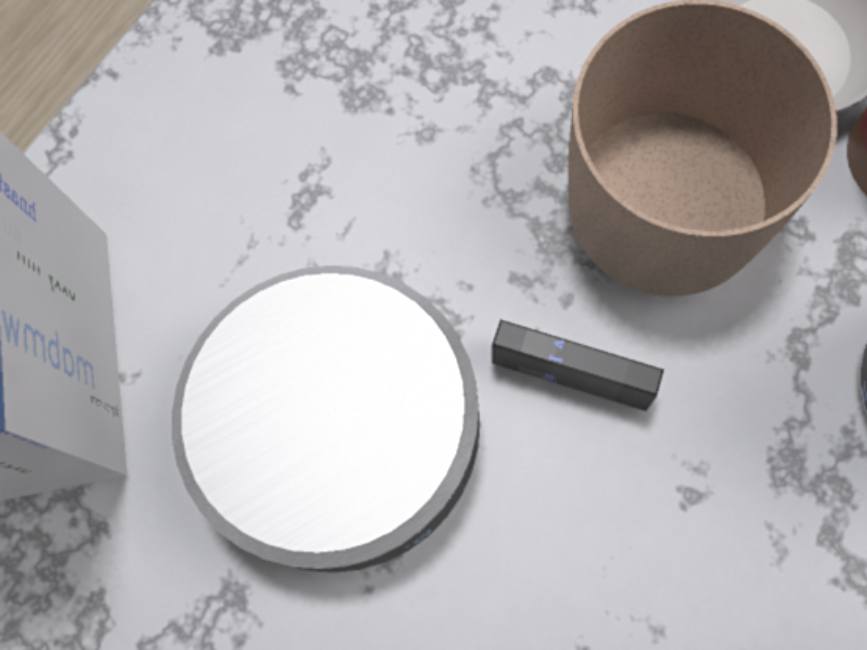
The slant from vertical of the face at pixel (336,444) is 90 degrees.
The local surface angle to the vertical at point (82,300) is 0 degrees.
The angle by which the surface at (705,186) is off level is 0 degrees.
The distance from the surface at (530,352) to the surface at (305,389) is 6.5cm.
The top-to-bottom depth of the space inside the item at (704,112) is 5.9cm.
